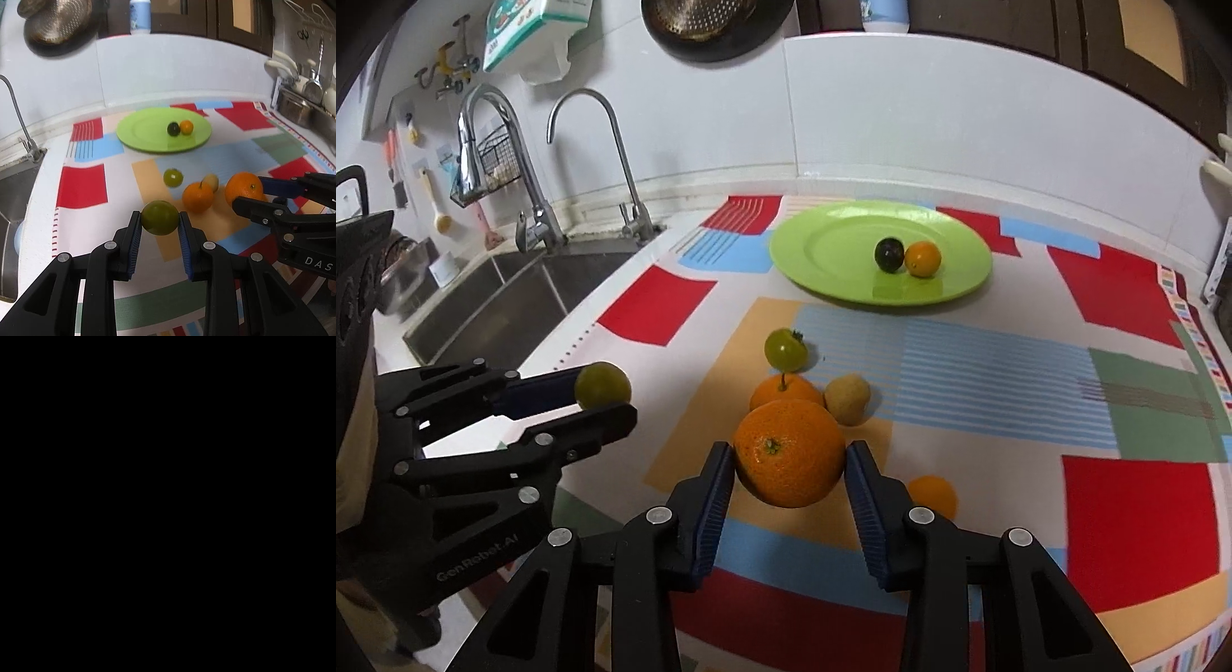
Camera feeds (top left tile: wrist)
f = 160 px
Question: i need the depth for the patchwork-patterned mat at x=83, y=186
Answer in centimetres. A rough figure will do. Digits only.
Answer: 23

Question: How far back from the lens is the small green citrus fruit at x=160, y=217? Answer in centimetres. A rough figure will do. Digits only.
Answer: 10

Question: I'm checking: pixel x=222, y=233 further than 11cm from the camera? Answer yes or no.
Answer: Yes.

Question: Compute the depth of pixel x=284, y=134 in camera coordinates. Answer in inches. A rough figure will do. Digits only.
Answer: 16

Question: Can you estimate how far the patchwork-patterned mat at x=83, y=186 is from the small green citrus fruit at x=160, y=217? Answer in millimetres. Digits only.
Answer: 184

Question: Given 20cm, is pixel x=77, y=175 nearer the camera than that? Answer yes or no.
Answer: No.

